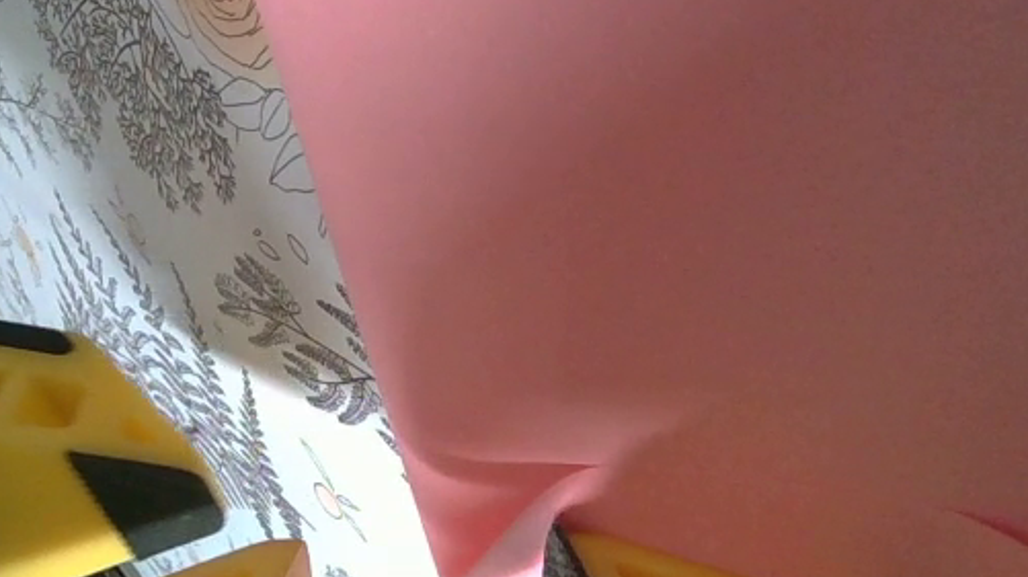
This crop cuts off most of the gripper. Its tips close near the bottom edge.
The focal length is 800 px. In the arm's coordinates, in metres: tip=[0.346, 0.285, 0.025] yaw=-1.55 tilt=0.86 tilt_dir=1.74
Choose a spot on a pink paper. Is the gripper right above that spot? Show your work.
Pink paper: at (682, 72)
Going straight down, the gripper lands at: (486, 534)
Gap right in the picture ≈ 0.015 m
Gap up in the picture ≈ 0.061 m
Picture right, in the arm's axes = (cos(yaw), sin(yaw)) = (cos(-1.55), sin(-1.55)) = (0.021, -1.000)
Picture up, in the arm's axes = (-sin(yaw), cos(yaw)) = (1.000, 0.021)
Move = gap right × picture right + gap up × picture up = 0.015 × (0.021, -1.000) + 0.061 × (1.000, 0.021) = (0.061, -0.014) m
Target = tip + move = (0.346, 0.285) + (0.061, -0.014) = (0.407, 0.271) m
Length of the move = √(0.061² + (-0.014)²) = 0.063 m
Lined up (within 0.02 m)? 0.063 ≥ 0.02, so no
